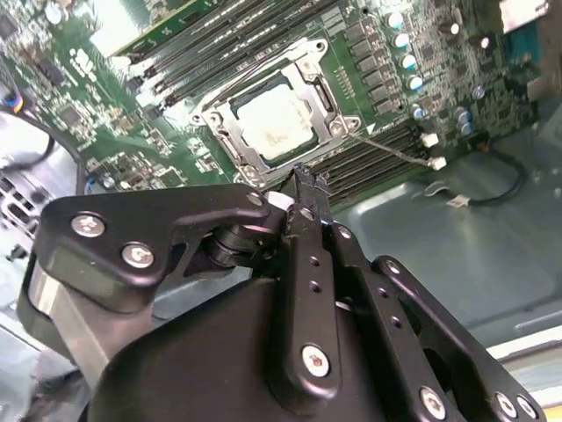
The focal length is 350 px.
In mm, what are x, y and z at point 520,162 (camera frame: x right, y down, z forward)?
(154, -30, 221)

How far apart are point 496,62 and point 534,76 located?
0.025 m

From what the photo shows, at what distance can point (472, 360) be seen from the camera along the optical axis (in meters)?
0.087

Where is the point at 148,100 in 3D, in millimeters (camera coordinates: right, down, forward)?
(-85, -71, 226)

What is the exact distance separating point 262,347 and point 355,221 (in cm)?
21.1

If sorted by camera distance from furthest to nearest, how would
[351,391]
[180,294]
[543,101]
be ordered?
[180,294] > [543,101] > [351,391]

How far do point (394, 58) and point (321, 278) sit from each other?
0.184m

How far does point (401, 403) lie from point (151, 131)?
0.757 ft

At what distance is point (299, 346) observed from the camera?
0.208ft

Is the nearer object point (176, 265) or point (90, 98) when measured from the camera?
point (176, 265)

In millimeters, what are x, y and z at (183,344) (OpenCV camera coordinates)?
(-17, 24, 61)

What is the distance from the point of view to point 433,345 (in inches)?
3.85

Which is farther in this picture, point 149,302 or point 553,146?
point 553,146

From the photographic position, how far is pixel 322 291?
0.082 metres

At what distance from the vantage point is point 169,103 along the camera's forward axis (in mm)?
230

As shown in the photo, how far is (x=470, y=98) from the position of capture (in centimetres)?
23.4

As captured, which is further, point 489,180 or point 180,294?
point 180,294

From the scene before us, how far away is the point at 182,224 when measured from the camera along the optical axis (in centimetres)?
8.6

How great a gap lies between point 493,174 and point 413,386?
208 millimetres

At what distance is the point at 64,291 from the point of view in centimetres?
6.7

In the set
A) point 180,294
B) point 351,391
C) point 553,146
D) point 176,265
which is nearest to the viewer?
point 351,391

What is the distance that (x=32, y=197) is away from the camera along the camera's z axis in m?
0.278
